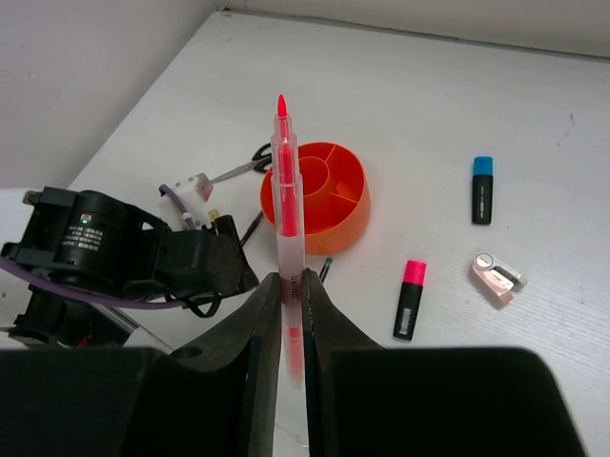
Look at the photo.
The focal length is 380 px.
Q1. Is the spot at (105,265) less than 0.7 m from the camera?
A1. Yep

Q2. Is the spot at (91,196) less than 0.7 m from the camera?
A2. Yep

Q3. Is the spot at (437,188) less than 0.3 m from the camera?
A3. Nope

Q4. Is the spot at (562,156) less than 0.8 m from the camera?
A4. Yep

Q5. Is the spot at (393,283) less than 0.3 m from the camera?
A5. Nope

